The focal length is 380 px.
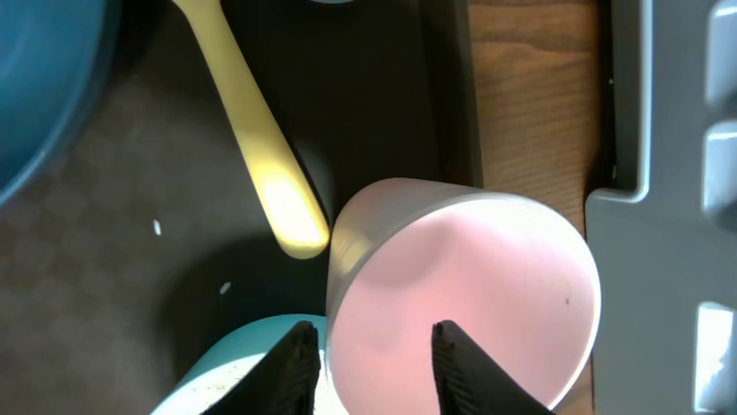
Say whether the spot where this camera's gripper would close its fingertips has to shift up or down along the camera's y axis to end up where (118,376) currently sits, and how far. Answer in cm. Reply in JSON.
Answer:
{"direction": "down", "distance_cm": 4.3}

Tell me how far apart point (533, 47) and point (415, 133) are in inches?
2.61

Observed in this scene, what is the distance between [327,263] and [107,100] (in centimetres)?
10.9

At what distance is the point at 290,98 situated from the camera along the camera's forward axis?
15.3cm

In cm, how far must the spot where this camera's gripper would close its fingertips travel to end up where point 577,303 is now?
6.1

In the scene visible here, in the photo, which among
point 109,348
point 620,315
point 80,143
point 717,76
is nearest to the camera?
point 717,76

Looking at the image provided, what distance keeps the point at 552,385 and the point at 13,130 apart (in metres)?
0.202

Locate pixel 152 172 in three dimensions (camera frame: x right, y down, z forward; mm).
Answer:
(-89, -14, 151)

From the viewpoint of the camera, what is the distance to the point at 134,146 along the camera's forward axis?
147 mm

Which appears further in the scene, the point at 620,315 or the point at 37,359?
the point at 620,315

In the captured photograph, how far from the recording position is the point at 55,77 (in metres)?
0.134

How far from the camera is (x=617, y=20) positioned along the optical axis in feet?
0.522

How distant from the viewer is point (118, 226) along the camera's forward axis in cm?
15.3

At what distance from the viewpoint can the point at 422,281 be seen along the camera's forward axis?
17.2 cm

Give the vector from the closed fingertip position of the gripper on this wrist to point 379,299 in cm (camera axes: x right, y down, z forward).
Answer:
(0.5, 0.7, 7.1)

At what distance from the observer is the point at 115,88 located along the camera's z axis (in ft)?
0.464

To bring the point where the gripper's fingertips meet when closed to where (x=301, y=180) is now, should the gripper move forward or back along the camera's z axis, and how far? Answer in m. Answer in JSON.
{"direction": "forward", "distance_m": 0.063}

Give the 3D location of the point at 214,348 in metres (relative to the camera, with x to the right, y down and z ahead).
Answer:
(-0.066, 0.059, 0.156)

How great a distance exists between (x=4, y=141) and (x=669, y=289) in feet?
0.880

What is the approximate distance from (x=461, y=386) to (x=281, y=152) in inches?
4.55

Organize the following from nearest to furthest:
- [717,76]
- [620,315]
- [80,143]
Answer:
[717,76], [80,143], [620,315]

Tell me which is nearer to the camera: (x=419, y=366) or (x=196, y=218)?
(x=419, y=366)

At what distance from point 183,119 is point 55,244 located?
74 mm

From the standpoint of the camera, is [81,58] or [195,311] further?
[195,311]

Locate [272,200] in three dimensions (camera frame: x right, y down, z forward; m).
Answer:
(-0.041, -0.003, 0.157)

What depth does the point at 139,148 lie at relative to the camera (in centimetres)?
14.8

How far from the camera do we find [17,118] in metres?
0.135
